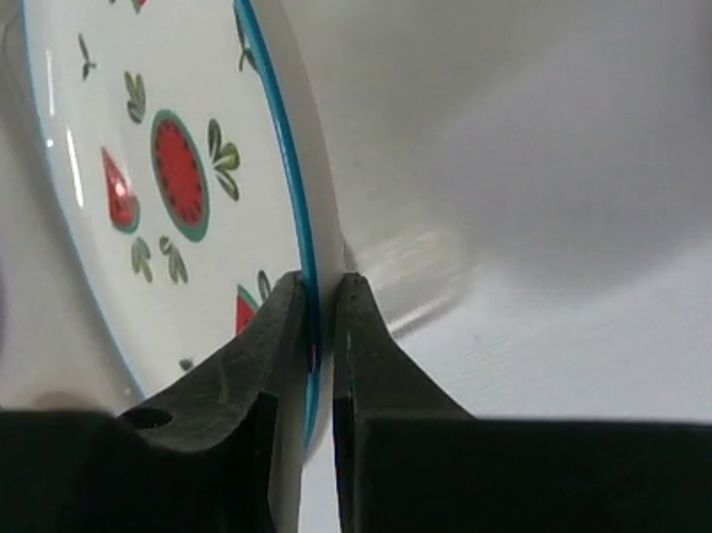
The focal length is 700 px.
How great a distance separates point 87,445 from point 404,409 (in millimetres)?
50

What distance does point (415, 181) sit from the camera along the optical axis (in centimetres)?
38.6

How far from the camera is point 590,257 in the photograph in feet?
1.139

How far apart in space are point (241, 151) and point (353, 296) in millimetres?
63

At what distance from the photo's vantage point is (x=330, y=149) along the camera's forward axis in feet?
1.344

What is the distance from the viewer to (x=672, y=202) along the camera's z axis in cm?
32.3

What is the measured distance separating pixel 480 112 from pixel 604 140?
6.5cm

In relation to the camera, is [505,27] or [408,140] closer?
[505,27]

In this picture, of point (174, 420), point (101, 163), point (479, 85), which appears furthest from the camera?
point (479, 85)

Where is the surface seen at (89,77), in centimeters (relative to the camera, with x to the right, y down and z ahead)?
(-9.4, -6.7, 24.0)

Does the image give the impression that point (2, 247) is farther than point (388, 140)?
Yes

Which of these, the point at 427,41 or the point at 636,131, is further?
the point at 427,41

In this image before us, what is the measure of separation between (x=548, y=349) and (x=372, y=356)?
28.9 centimetres

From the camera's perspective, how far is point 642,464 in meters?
0.033

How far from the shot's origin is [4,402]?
0.628 m

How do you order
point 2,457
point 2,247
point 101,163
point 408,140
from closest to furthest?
point 2,457, point 101,163, point 408,140, point 2,247

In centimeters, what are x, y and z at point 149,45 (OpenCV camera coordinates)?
(-6.0, -6.5, 19.7)

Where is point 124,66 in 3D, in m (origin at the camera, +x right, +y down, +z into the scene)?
(-0.074, -0.064, 0.216)

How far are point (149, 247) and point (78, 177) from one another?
0.171ft

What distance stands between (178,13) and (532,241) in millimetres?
235

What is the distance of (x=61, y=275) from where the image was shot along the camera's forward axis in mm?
556

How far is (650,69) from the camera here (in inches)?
12.40

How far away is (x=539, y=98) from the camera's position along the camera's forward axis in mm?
343
